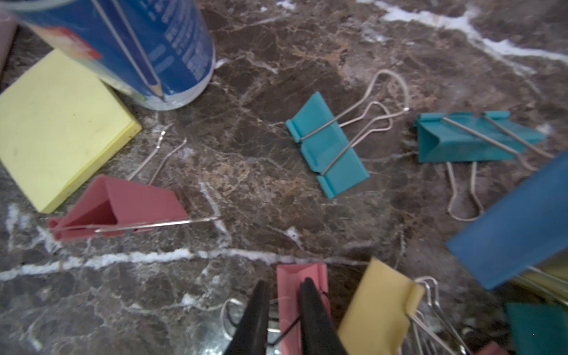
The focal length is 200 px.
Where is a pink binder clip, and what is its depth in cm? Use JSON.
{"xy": [293, 274], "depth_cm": 10.9}
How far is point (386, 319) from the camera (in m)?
0.095
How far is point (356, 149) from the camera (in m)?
0.124
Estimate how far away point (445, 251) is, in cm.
11.6
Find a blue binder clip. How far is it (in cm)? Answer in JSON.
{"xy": [330, 156], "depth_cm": 11.0}
